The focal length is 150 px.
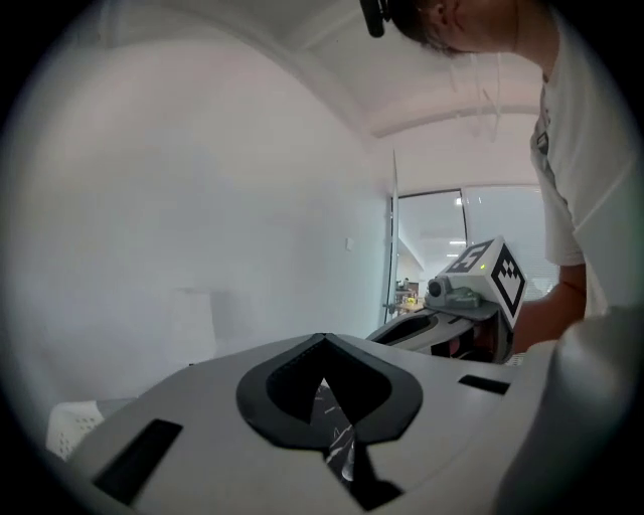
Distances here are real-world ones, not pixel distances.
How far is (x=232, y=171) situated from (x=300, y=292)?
2.200ft

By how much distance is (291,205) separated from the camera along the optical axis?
0.771m

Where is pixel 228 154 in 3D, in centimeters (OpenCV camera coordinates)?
(-40.3, -44.5, 51.8)

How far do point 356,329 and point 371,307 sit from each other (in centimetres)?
30.2

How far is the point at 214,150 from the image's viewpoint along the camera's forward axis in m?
0.469

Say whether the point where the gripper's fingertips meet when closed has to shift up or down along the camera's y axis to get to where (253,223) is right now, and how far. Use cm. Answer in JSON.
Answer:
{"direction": "up", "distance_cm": 20.2}

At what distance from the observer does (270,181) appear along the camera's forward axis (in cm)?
67.6

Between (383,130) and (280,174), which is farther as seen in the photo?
(383,130)

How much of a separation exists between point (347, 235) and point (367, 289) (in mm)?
555

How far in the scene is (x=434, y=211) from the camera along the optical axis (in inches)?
67.72

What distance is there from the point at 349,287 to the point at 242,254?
2.667 feet

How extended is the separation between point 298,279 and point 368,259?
2.618 feet

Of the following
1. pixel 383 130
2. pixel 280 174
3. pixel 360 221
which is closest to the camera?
pixel 280 174

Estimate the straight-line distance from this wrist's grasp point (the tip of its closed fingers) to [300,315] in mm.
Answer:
751

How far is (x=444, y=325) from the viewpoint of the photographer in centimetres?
11.0

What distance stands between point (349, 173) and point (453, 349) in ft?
4.434

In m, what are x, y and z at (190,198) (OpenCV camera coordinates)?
(-0.482, -0.216, 0.431)

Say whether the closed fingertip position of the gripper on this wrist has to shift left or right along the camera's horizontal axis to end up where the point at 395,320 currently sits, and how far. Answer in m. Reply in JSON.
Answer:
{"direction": "right", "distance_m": 0.084}

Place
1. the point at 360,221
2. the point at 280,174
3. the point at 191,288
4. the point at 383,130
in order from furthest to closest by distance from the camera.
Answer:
the point at 383,130, the point at 360,221, the point at 280,174, the point at 191,288

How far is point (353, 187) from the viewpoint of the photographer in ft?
3.974

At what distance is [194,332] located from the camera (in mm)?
303

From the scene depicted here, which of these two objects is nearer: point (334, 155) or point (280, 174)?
point (280, 174)

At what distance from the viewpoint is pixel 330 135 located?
1.010 m

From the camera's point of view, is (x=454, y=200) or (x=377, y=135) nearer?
(x=454, y=200)

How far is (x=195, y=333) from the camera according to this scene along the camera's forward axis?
305mm

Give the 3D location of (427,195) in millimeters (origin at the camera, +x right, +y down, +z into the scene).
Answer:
(1248, -742, 1534)

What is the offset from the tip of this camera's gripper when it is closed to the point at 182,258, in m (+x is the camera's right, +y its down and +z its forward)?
(-0.498, -0.052, 0.311)
